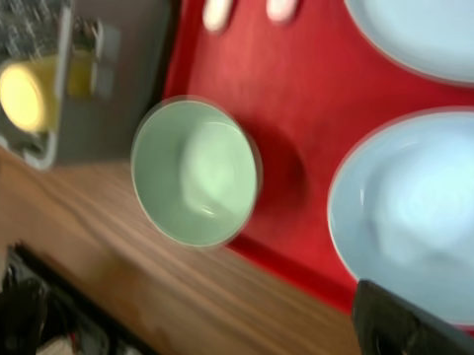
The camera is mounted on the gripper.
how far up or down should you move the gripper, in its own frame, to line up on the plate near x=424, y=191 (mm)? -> down by 26 millimetres
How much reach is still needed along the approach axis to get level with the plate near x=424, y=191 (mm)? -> 117 millimetres
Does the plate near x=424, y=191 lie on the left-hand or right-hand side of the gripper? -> right
